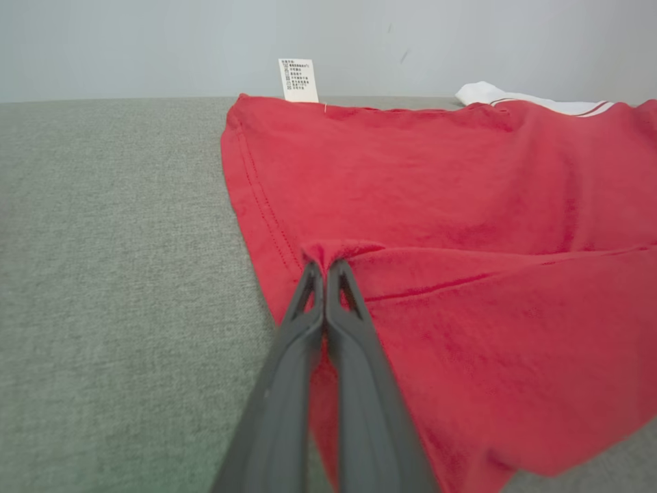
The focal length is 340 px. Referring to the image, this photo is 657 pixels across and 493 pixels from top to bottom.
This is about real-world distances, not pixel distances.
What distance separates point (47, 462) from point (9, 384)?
0.093 feet

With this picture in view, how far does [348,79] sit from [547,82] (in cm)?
36.7

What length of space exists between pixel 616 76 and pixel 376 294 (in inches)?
30.55

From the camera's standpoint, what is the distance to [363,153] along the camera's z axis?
203 mm

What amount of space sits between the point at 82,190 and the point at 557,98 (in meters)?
0.728

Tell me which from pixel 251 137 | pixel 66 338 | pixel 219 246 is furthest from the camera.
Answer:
pixel 251 137

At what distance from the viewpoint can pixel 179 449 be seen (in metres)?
0.091

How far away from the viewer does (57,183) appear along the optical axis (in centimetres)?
15.8

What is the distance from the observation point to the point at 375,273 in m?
0.124

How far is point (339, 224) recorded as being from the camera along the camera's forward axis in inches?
6.00

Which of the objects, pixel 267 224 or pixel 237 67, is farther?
pixel 237 67

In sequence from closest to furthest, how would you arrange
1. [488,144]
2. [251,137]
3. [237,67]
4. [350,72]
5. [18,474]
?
[18,474], [251,137], [488,144], [237,67], [350,72]

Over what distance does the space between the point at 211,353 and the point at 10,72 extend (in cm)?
43.9

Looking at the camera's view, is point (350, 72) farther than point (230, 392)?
Yes

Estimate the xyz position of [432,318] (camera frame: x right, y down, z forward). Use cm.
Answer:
(3.6, 2.5, 12.1)

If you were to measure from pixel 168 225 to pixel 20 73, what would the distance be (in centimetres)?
37.2

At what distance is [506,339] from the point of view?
4.68 inches

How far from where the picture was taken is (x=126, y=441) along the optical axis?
3.54 inches

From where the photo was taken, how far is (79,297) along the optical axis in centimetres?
11.6

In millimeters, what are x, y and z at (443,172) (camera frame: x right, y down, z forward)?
(68, -44, 200)

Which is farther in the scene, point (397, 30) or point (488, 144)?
point (397, 30)

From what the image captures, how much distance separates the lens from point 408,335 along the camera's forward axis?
0.117 meters

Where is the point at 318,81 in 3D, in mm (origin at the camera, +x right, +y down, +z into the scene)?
(-15, -223, 443)
